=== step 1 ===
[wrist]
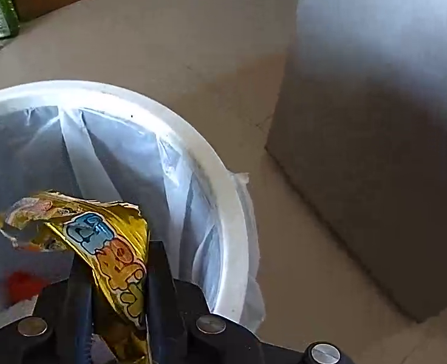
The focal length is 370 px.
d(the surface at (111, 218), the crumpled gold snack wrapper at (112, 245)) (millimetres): 10
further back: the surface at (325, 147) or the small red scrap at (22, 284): surface at (325, 147)
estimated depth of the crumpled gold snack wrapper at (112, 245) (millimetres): 100
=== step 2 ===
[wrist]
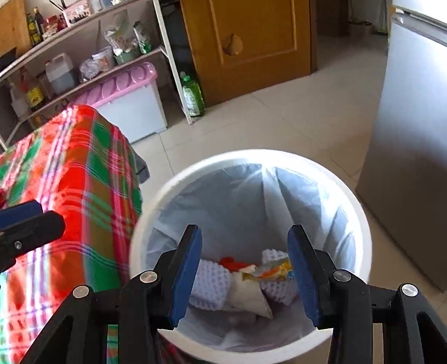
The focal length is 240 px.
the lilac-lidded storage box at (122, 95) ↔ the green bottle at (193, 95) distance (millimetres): 368
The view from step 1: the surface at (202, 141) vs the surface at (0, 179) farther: surface at (0, 179)
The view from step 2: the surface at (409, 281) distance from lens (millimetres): 488
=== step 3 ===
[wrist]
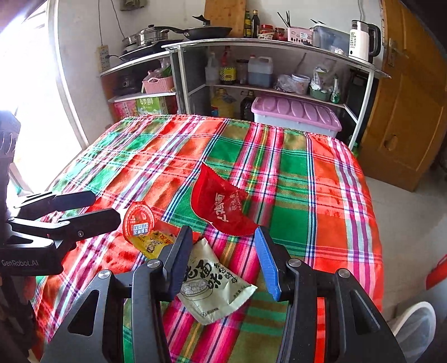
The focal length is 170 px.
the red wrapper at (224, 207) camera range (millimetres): 175
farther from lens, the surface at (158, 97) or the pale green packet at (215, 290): surface at (158, 97)
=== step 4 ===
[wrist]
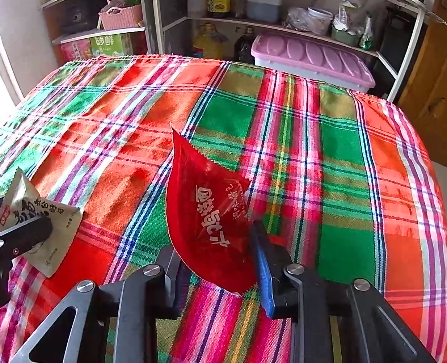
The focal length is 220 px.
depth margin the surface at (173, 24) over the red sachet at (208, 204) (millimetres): 708
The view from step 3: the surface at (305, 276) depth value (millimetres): 63
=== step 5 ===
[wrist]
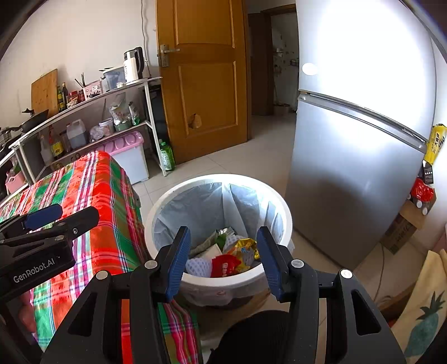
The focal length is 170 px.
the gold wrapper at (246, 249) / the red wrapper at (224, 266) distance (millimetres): 53
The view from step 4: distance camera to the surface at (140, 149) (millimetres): 168
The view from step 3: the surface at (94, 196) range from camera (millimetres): 159
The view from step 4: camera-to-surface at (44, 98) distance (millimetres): 231
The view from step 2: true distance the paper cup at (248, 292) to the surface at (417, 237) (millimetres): 526
